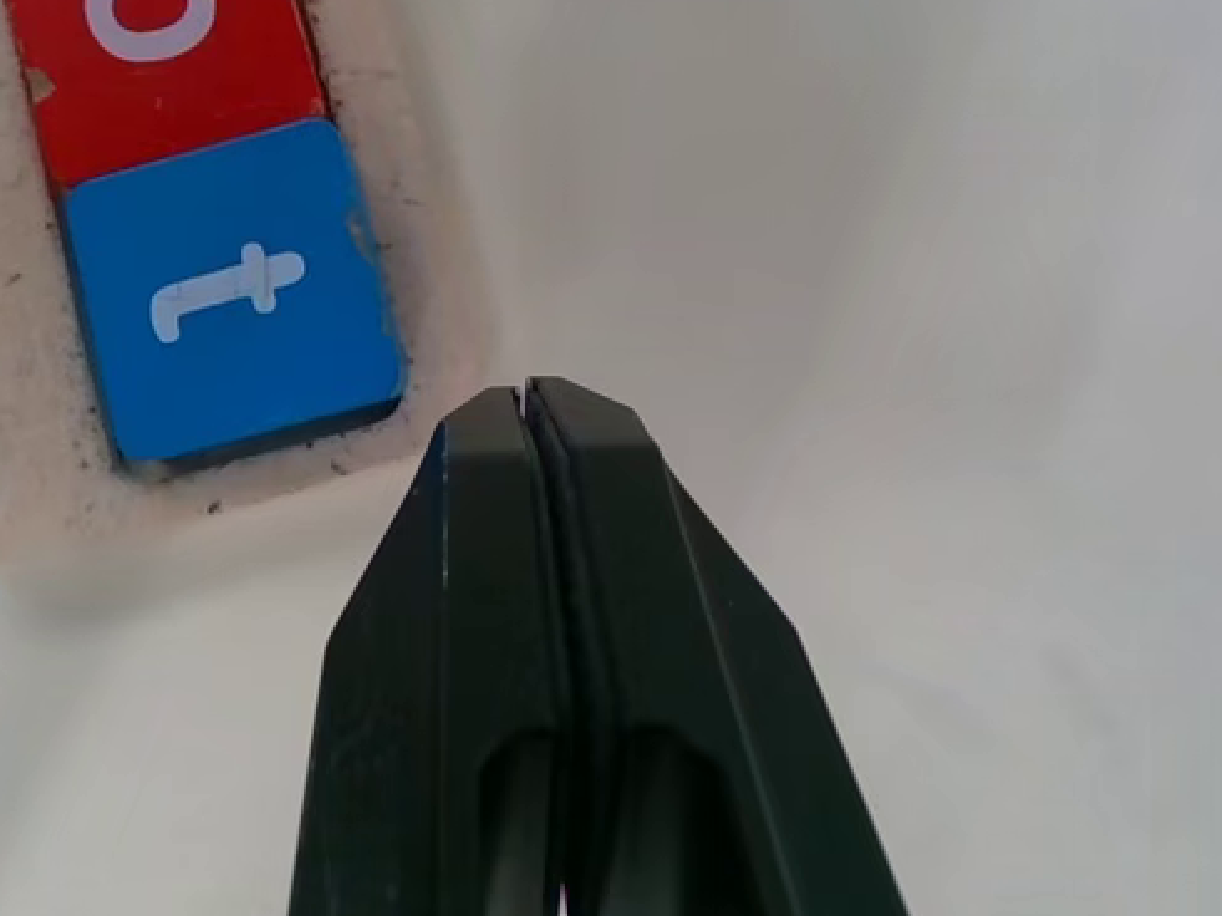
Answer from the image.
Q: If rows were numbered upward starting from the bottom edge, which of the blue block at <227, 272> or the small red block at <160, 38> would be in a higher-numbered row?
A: the small red block
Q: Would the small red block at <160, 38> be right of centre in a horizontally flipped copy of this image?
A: yes
